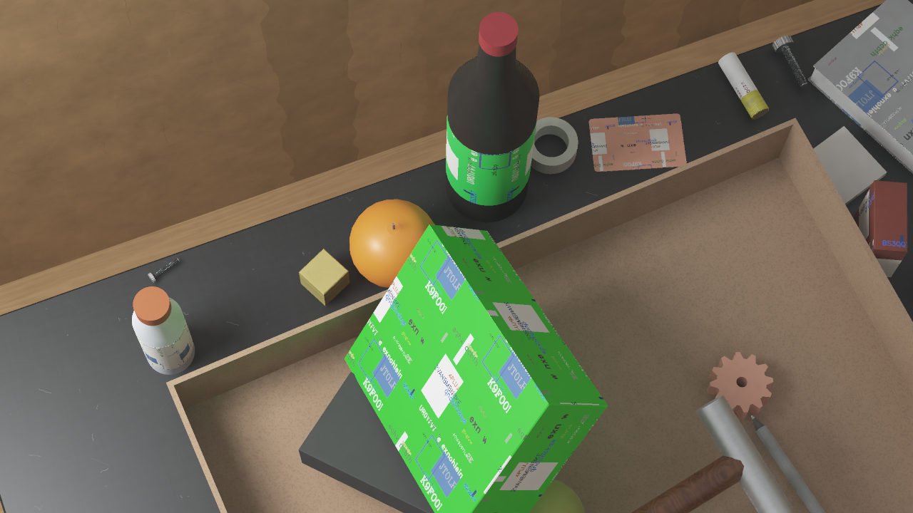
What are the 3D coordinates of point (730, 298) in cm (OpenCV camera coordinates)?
(24.6, 3.7, 168.4)

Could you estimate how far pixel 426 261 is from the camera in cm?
153.5

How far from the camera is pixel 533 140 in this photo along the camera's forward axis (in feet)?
5.253

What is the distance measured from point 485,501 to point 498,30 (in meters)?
0.367

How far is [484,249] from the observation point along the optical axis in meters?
1.550

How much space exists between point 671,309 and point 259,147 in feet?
2.425

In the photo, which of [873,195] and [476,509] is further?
[873,195]

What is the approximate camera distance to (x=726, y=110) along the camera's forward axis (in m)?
1.755

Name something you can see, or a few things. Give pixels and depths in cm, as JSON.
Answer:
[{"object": "battery", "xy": [743, 85], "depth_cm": 174.5}, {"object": "card", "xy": [637, 142], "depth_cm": 174.0}]

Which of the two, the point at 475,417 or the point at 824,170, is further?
the point at 824,170

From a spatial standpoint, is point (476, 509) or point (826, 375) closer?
point (476, 509)

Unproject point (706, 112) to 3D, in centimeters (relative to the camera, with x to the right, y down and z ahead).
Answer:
(23.4, -13.5, 175.4)

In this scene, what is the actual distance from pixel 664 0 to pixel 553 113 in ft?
0.710

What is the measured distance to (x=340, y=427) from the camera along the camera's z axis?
1.570m

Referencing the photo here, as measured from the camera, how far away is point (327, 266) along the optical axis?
5.443 ft

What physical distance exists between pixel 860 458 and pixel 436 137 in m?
0.925

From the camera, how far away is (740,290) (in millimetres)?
1687

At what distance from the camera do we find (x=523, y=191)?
1.686m
